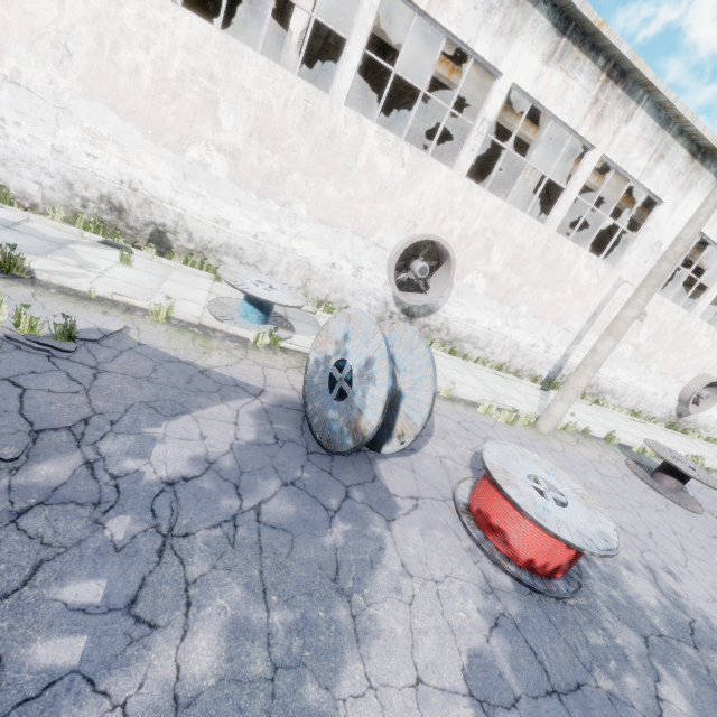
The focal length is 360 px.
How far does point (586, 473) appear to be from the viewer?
8.93 m

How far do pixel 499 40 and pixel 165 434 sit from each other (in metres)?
12.2

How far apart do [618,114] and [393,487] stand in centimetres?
1347

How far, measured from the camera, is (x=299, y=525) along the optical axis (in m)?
3.97

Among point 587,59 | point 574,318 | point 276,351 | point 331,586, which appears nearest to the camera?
point 331,586

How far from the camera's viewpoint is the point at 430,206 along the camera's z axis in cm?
1103

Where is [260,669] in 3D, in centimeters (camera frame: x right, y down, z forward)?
(-74, 234, 270)

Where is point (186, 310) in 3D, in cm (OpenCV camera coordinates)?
(-360, -100, 750)

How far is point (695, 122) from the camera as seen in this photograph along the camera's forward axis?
1141 cm

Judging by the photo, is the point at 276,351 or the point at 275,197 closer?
the point at 276,351

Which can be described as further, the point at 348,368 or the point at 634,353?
the point at 634,353

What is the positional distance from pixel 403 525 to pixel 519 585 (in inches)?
64.6

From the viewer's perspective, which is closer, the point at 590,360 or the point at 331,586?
the point at 331,586

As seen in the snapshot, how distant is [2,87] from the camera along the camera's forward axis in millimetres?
7629

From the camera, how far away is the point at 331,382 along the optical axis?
17.9 feet

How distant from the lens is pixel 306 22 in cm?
1053

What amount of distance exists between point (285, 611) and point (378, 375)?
2582 millimetres

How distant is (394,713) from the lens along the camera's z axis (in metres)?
2.81

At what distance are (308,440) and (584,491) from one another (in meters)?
4.48

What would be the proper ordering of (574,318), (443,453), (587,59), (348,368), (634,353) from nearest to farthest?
1. (348,368)
2. (443,453)
3. (587,59)
4. (574,318)
5. (634,353)

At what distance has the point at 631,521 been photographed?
7602mm

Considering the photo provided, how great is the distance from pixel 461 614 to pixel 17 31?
12.9m

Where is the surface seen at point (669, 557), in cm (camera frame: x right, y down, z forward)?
(600, 384, 692)
